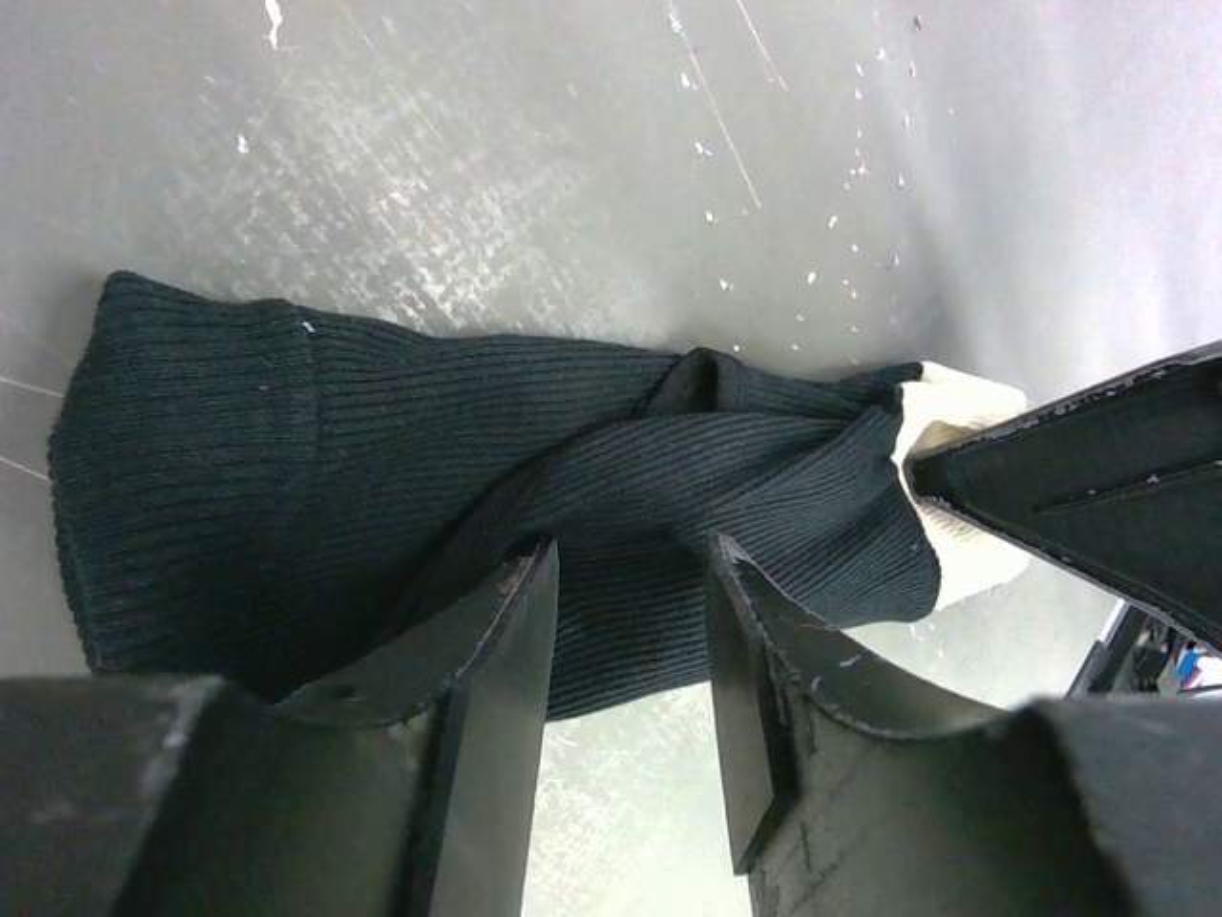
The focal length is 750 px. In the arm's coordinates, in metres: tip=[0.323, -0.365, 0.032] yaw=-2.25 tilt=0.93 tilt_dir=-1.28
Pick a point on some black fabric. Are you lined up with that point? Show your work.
Black fabric: at (287, 478)
Going straight down, the gripper lands at: (621, 554)
Gap right in the picture: about -0.063 m
Gap up in the picture: about 0.022 m
Picture right, in the arm's axes = (cos(yaw), sin(yaw)) = (cos(-2.25), sin(-2.25)) = (-0.628, -0.778)
Picture up, in the arm's axes = (-sin(yaw), cos(yaw)) = (0.778, -0.628)
Move = gap right * picture right + gap up * picture up = -0.063 * (-0.628, -0.778) + 0.022 * (0.778, -0.628) = (0.057, 0.035) m
Target = tip + move = (0.323, -0.365) + (0.057, 0.035) = (0.380, -0.330) m
Length of the move = sqrt(0.057^2 + 0.035^2) = 0.067 m
Lined up (within 0.02 m)? 0.067 >= 0.02, so no
